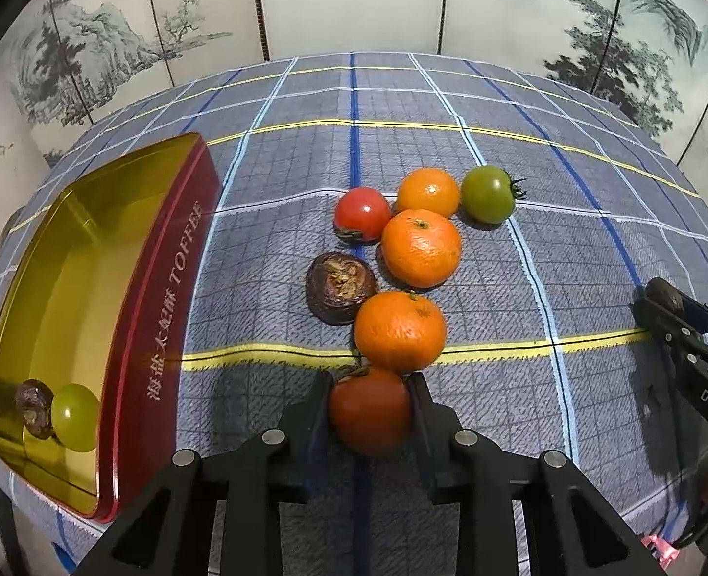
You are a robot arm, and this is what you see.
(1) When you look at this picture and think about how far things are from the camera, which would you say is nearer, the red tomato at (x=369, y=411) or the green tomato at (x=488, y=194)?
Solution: The red tomato is closest.
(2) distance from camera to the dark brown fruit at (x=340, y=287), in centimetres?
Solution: Depth: 13.1 centimetres.
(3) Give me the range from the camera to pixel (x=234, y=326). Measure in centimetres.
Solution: 14.2 centimetres from the camera.
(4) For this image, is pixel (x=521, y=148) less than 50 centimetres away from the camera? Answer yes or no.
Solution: yes
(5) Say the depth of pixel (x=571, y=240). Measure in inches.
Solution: Its depth is about 6.7 inches.
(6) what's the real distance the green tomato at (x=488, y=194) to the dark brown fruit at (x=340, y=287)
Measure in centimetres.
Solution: It's about 10.2 centimetres.
